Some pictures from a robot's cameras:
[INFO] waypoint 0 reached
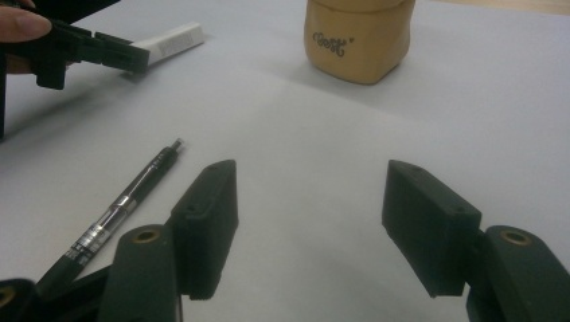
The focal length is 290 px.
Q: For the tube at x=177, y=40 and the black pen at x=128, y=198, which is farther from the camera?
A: the tube
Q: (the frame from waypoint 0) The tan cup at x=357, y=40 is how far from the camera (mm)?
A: 207 millimeters
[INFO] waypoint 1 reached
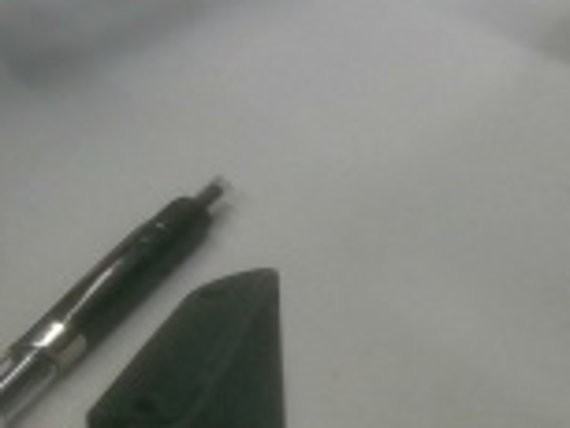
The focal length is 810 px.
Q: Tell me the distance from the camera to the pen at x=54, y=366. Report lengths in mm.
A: 180 millimeters
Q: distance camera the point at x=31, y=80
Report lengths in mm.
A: 278 millimeters
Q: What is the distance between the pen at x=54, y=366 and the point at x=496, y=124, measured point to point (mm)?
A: 128 millimeters
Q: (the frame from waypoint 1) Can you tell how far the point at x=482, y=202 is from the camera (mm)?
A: 200 millimeters
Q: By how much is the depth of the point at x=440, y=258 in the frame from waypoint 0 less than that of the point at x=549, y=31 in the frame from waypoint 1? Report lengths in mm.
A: 179 millimeters
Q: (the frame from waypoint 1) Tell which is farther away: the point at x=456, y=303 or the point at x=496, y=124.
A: the point at x=496, y=124
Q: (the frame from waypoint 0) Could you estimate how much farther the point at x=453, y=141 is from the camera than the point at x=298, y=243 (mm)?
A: 32 millimeters
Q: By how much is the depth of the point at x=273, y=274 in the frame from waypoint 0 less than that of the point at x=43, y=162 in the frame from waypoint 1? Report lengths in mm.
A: 100 millimeters
